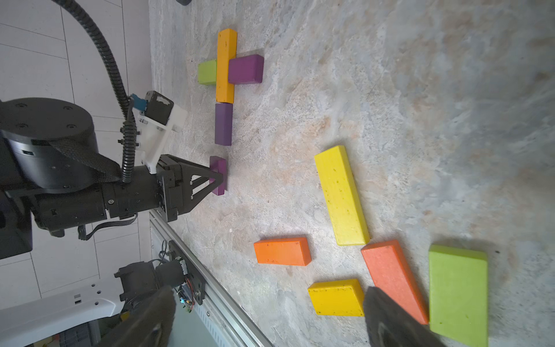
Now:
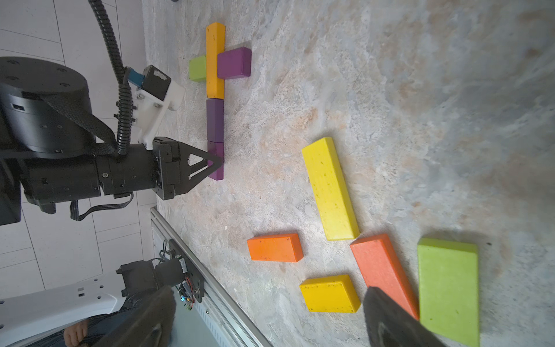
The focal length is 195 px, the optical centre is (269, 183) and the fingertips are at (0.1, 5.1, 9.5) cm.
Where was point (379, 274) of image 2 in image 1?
[389, 279]
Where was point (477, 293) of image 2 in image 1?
[487, 298]
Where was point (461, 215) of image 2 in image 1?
[470, 224]
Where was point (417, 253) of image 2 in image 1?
[428, 260]
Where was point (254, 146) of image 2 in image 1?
[264, 151]
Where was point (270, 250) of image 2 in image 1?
[278, 253]
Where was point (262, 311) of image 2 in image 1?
[266, 314]
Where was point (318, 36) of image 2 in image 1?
[333, 48]
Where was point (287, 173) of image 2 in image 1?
[297, 178]
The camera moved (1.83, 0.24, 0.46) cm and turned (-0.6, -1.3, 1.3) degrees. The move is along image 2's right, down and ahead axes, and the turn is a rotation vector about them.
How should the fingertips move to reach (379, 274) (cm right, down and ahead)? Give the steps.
In image 1: (389, 279)
Lens distortion: small
Corrected for the turn = (389, 279) rotated by (0.6, 1.3, -1.3) degrees = (397, 275)
Parallax in x = 397 - 379 = 18 px
Pixels from centre = 397 - 269 = 128 px
Depth = (focal length × move right - pixels from centre × move ahead) / parallax = (195 × 1.83 - 128 × 0.46) / 18 = (356.85 - 58.88) / 18 = 297.97 / 18 = 16.6 cm
Right of the camera ≈ 9.4 cm
Down from the camera ≈ 7.2 cm
Offset = (right, down, depth) - fingertips = (9.4, 7.2, 16.6) - (0.1, 5.1, 9.5) = (9.3, 2.1, 7.1) cm
Between the fingers? no
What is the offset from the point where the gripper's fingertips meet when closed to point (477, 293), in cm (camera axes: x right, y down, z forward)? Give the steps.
In image 1: (487, 298)
Lens distortion: small
Corrected for the turn = (487, 298) rotated by (0.6, 1.3, -1.3) degrees = (498, 293)
Parallax in x = 498 - 477 = 21 px
Pixels from centre = 498 - 269 = 229 px
Depth = (focal length × move right - pixels from centre × move ahead) / parallax = (195 × 1.83 - 229 × 0.46) / 21 = (356.85 - 105.34) / 21 = 251.51 / 21 = 12.0 cm
Right of the camera ≈ 13.0 cm
Down from the camera ≈ 6.3 cm
Offset = (right, down, depth) - fingertips = (13.0, 6.3, 12.0) - (0.1, 5.1, 9.5) = (12.9, 1.2, 2.5) cm
Between the fingers? no
